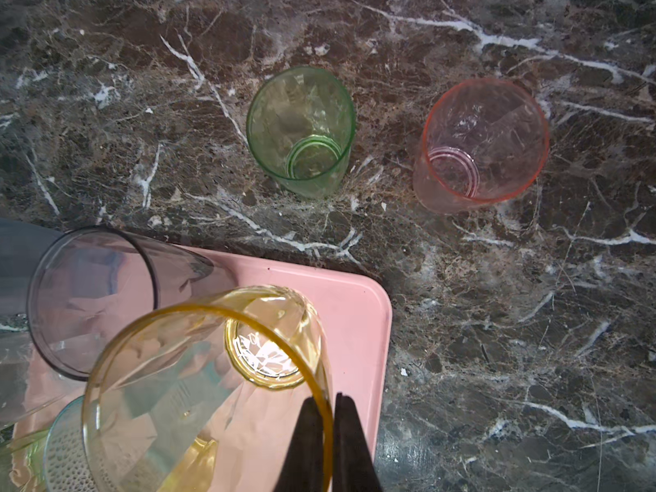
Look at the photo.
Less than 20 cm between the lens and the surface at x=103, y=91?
No

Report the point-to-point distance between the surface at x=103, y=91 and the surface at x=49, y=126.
About 7.8 cm

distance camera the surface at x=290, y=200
About 29.9 cm

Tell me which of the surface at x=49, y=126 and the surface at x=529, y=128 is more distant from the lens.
The surface at x=49, y=126

